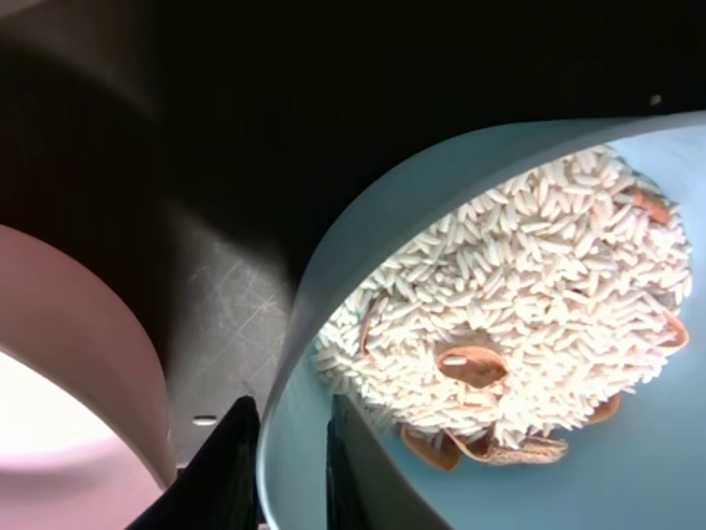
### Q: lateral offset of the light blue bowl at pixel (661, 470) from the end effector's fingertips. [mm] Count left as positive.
-98

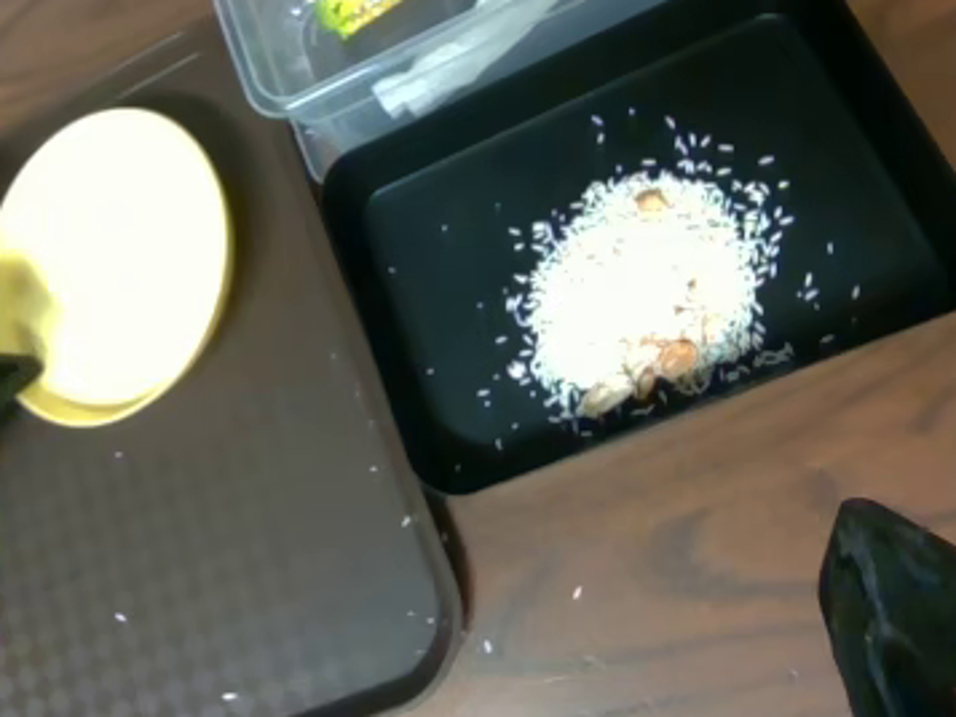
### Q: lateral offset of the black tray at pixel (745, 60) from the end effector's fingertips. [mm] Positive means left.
-184

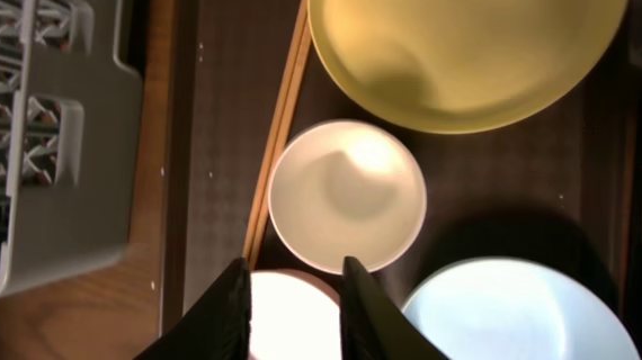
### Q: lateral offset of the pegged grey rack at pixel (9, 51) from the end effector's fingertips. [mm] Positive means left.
263

